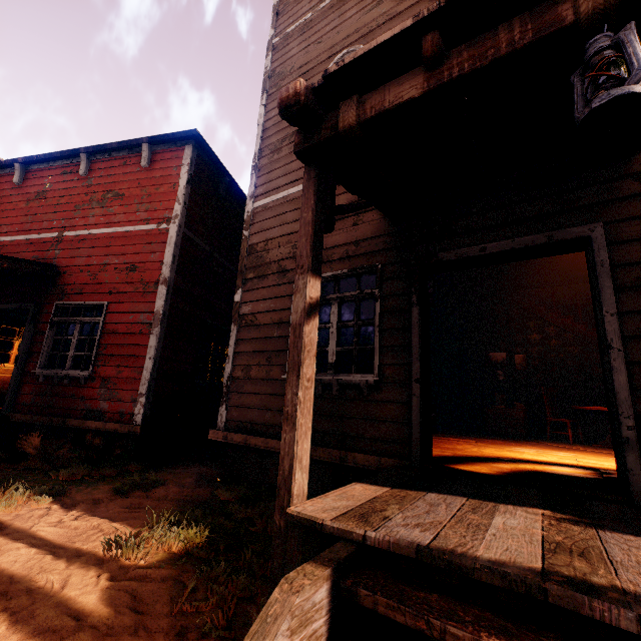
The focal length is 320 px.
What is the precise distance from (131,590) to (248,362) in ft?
10.2

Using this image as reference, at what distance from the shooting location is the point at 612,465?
165 inches

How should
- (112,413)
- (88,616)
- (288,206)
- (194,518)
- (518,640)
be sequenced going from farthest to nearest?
(112,413)
(288,206)
(194,518)
(88,616)
(518,640)

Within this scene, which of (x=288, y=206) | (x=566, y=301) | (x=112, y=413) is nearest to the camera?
(x=288, y=206)

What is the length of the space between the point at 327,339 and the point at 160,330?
357cm

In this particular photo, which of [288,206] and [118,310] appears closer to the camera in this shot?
[288,206]

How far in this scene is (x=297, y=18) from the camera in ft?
21.7

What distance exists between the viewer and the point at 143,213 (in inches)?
275

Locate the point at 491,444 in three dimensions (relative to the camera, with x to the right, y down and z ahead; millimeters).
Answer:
(3199, 2317, 6004)

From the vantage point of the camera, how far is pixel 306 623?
122 cm

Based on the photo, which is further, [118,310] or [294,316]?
[118,310]

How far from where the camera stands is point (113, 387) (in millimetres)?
6066

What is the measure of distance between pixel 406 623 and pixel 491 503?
1.24 m

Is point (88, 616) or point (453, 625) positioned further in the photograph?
point (88, 616)

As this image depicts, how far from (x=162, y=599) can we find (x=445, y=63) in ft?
12.6

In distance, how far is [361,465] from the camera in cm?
360

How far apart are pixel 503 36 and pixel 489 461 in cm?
416

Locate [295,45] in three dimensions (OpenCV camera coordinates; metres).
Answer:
(-0.49, -5.50, 6.41)

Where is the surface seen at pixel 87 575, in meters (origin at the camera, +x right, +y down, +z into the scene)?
(-1.69, 1.85, 2.33)

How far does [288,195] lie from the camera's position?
18.0ft

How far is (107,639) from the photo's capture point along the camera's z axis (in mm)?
1863

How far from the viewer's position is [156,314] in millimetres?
6219

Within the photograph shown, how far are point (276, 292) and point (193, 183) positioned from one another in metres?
4.00
